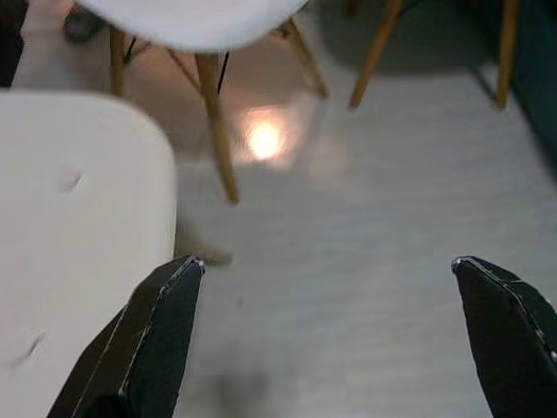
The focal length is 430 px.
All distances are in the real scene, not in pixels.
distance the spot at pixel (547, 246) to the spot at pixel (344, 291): 40 cm
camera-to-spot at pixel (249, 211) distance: 89 cm
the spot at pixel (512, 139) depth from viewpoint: 91 cm
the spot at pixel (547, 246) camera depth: 79 cm
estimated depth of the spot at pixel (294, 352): 78 cm
